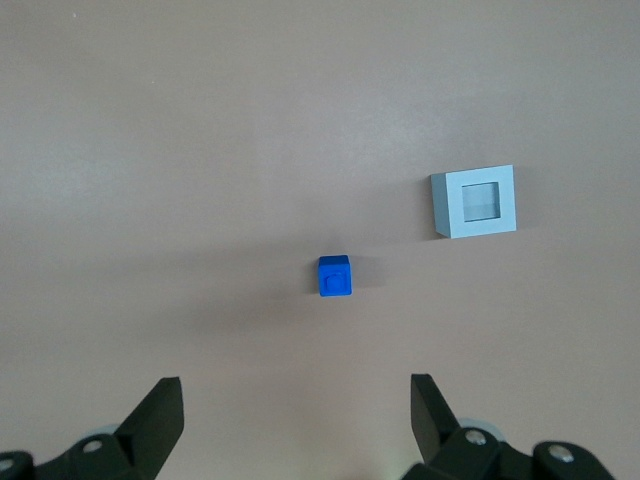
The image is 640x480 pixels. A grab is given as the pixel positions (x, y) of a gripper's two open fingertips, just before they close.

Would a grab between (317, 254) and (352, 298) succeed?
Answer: Yes

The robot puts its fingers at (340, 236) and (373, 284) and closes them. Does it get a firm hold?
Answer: No

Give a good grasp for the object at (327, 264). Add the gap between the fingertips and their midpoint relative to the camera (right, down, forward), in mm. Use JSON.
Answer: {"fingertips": [[312, 277], [356, 273]], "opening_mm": 67, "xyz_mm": [15, 53, 584]}

